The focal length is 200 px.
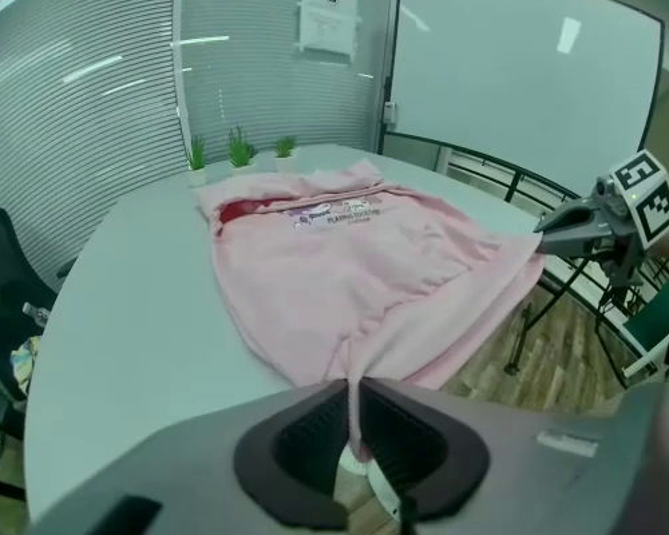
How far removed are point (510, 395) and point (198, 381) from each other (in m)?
1.222

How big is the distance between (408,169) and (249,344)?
686 millimetres

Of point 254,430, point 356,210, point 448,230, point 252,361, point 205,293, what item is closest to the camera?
point 254,430

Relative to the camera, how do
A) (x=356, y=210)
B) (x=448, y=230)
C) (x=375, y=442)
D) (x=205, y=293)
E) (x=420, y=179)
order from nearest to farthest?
(x=375, y=442) < (x=205, y=293) < (x=448, y=230) < (x=356, y=210) < (x=420, y=179)

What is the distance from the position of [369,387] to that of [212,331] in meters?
0.145

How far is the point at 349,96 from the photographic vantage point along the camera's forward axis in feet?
3.227

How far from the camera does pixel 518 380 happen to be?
0.710 m

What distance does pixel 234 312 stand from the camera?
170 mm

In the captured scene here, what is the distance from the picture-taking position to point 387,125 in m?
1.025

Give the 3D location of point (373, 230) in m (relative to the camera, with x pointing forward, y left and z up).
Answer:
(0.276, -0.054, 0.052)

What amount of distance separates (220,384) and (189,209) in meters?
0.387

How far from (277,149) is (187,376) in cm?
55.7

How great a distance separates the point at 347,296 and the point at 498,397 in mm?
1081

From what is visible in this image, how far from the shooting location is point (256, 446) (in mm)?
45

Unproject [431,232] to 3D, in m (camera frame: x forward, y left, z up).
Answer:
(0.266, -0.136, 0.052)

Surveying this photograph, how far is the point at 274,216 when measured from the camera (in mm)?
317

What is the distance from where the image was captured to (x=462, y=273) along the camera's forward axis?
19.1 centimetres

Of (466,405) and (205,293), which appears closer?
(466,405)

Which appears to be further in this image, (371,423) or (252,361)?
(252,361)

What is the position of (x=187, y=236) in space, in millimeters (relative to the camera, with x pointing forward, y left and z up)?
(285, 233, 53)

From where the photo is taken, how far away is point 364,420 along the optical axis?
0.089m

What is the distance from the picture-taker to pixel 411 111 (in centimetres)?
88.4

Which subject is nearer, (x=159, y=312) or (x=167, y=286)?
(x=159, y=312)
